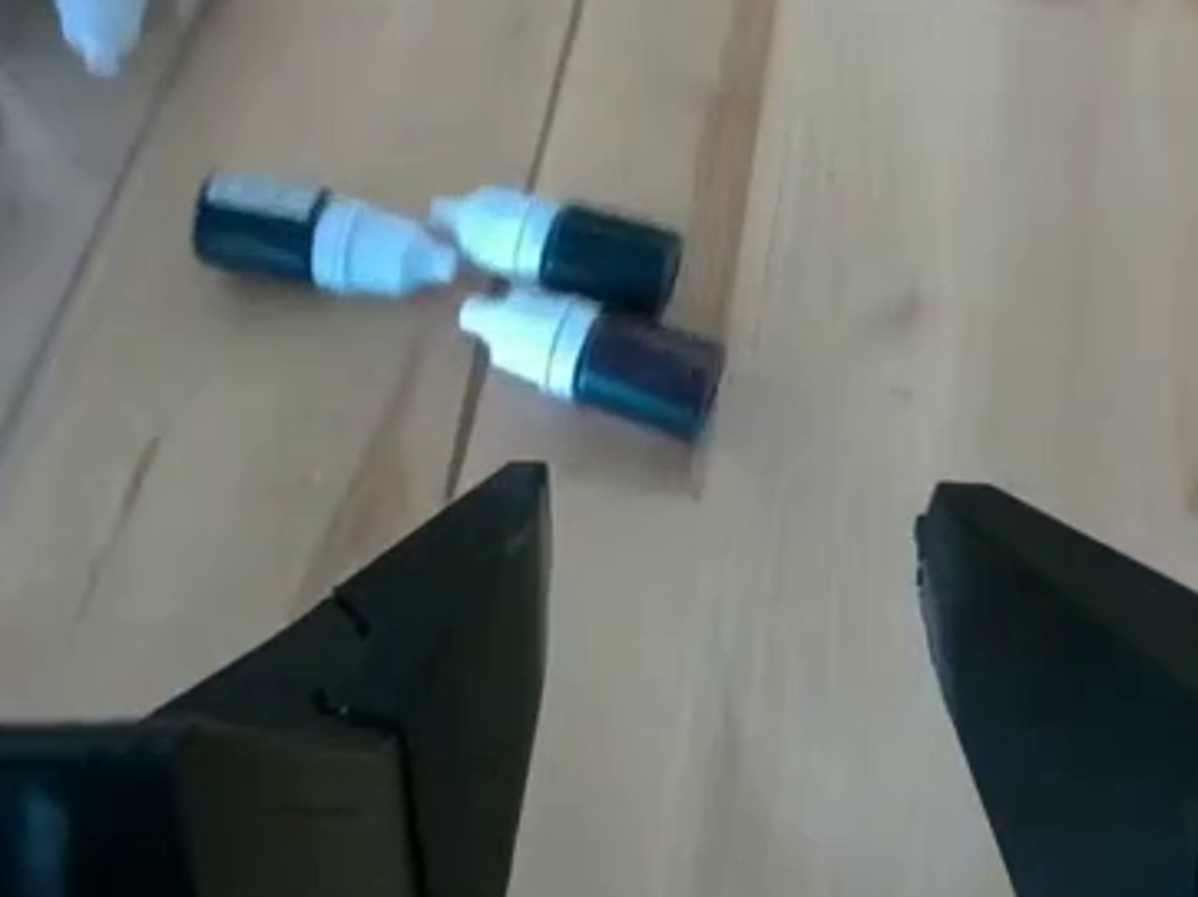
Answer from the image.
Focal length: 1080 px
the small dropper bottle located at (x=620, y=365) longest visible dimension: 4.9 centimeters
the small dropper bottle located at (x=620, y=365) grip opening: 1.6 centimeters
